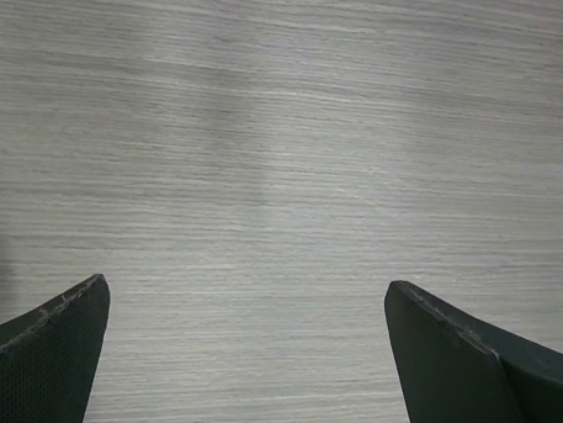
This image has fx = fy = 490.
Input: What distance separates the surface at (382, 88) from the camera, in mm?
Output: About 281 millimetres
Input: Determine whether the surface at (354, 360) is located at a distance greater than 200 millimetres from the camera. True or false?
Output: True
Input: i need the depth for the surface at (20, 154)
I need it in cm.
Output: About 24.1 centimetres
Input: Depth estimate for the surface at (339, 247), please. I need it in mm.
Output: About 300 millimetres
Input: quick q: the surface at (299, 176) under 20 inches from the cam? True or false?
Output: True
